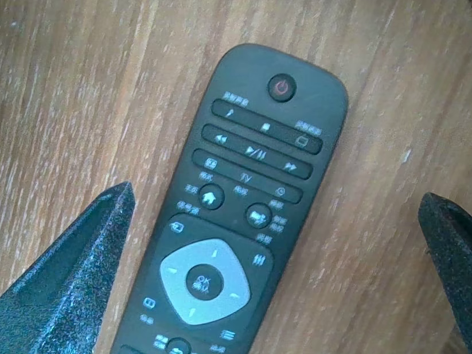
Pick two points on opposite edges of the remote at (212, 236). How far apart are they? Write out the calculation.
Physical size ≈ 4.9 cm
Opposite edges: (157, 215), (285, 265)
Size in pixels = sqrt((285 - 157)^2 + (265 - 215)^2) = 137 px
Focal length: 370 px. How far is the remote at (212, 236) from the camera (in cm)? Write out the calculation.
Distance from the camera = focal length * physical size / size in pixels = 370 * 4.9 / 137 = 13.2 cm
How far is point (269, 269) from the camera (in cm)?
13.1
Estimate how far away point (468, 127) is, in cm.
13.6
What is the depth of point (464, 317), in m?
0.09
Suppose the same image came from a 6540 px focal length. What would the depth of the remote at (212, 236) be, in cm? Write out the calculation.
Distance from the camera = focal length * physical size / size in pixels = 6540 * 4.9 / 137 = 233.9 cm
